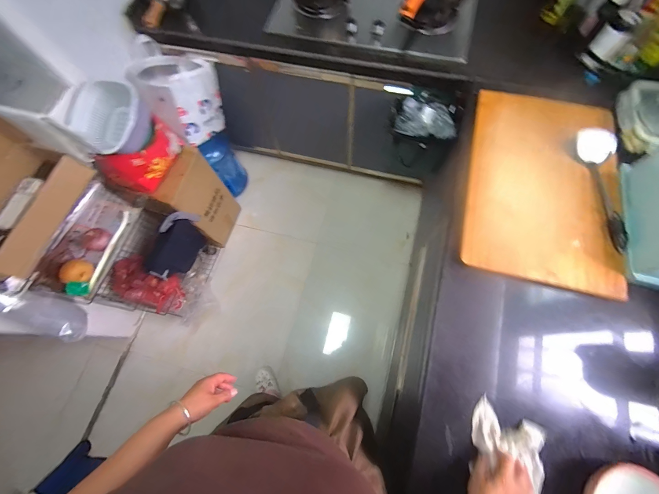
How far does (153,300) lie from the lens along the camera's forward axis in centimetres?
114.6

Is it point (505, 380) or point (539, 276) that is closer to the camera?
point (539, 276)

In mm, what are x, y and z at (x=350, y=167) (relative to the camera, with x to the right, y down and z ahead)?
(117, -439, 1525)

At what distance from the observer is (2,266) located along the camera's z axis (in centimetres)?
64.3

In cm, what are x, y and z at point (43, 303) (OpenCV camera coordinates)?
(-82.0, 16.2, 79.6)

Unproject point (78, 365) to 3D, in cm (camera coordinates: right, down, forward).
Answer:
(-112.5, 52.9, 124.3)

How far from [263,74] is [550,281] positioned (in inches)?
49.86

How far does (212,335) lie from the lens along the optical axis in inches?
52.17

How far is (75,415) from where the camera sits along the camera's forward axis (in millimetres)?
1202

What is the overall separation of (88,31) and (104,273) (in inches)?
33.27

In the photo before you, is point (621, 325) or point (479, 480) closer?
point (479, 480)

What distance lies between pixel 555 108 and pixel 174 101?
1.22m

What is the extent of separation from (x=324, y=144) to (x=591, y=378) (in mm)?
1405

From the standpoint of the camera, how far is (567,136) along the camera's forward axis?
71.7 centimetres

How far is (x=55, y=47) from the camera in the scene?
34.66 inches

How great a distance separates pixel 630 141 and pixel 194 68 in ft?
4.43

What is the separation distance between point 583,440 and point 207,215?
139.2 cm

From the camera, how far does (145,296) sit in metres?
1.13

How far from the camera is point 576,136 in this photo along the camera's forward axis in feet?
2.29

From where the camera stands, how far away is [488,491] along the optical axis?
476 millimetres

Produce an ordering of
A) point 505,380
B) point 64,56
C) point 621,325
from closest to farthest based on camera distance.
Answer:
point 64,56 < point 621,325 < point 505,380

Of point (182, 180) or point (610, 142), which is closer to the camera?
point (610, 142)

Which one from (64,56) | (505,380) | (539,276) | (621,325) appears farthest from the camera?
(505,380)
